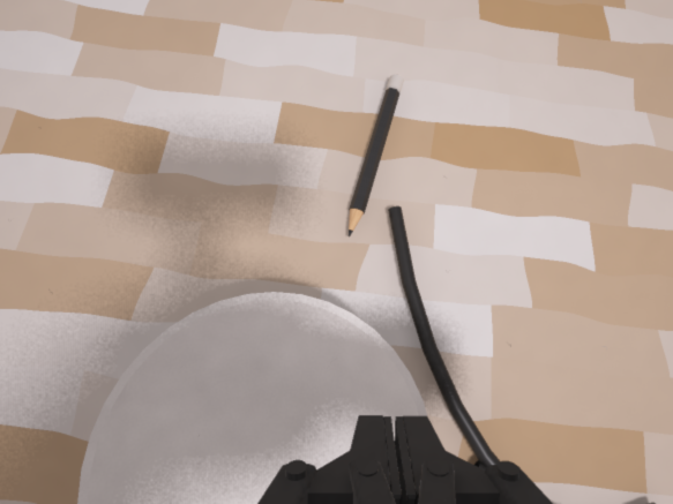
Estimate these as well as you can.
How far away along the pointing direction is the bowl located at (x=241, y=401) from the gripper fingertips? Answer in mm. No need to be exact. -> About 50 mm
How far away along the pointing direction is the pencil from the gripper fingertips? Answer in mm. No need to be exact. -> About 96 mm
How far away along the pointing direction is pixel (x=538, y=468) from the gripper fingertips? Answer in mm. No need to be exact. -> About 47 mm
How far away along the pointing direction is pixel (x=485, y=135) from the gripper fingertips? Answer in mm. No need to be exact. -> About 110 mm
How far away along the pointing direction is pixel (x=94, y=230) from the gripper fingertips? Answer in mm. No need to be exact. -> About 82 mm
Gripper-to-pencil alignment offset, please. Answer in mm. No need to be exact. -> 2 mm to the left, 83 mm up
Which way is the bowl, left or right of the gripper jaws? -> Left
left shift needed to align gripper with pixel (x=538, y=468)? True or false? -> False
